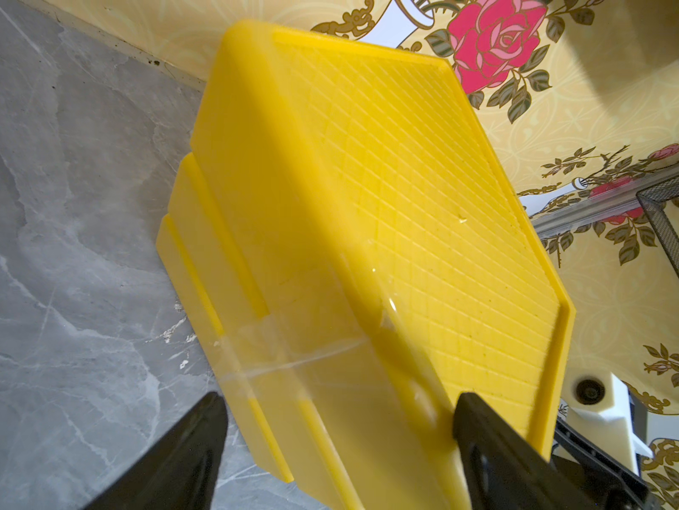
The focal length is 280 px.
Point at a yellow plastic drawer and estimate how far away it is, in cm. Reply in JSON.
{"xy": [368, 285], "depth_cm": 9.0}
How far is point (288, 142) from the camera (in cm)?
9.1
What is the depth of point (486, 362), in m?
0.13
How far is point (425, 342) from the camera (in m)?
0.10
